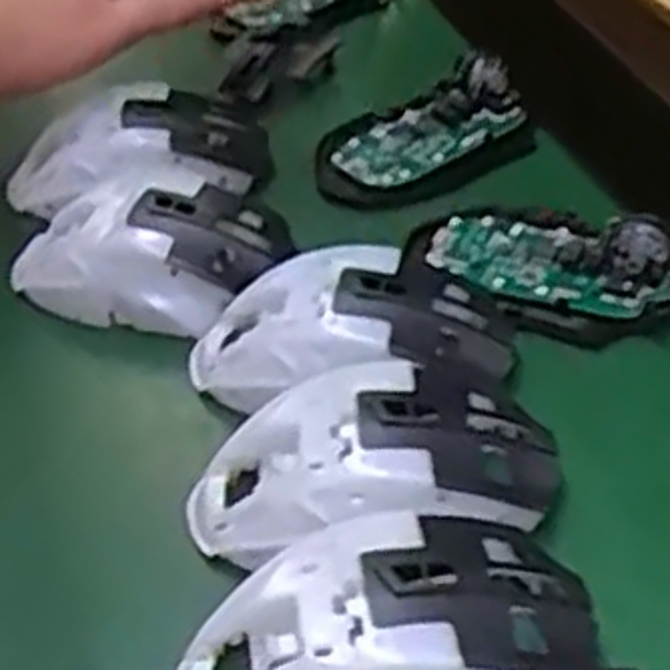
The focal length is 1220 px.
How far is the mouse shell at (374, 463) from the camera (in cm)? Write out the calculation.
Opposite edges: (185, 503), (558, 453)
Actual size ≈ 11.6 cm
Size in the image = √((558 − 185)² + (503 − 453)²) = 376 px
Depth = focal length × actual size ÷ size in the image = 1220 × 11.6 ÷ 376 = 37.6 cm
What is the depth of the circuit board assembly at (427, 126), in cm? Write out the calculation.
Opposite edges: (319, 192), (518, 92)
Actual size ≈ 9.8 cm
Size in the image = √((518 − 319)² + (192 − 92)²) = 223 px
Depth = focal length × actual size ÷ size in the image = 1220 × 9.8 ÷ 223 = 53.6 cm
